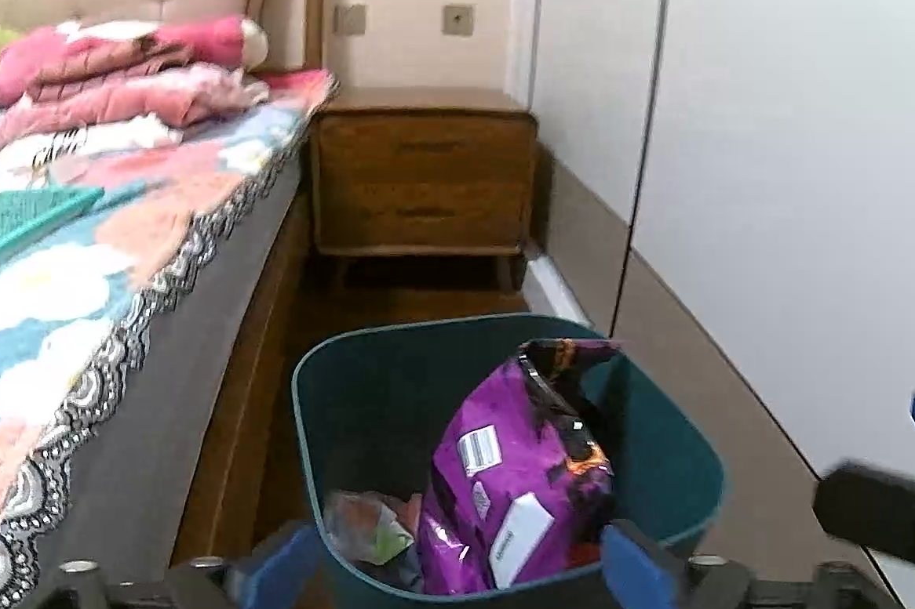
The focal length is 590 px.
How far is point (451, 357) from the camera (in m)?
0.419
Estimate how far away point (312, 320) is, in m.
1.237
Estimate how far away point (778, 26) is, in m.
0.415
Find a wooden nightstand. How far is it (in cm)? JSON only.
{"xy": [425, 174], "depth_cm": 120.4}
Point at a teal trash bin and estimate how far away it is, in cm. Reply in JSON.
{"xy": [668, 462], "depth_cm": 34.6}
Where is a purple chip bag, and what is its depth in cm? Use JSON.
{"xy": [513, 486], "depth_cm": 26.5}
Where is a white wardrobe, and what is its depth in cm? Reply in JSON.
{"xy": [857, 140], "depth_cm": 35.2}
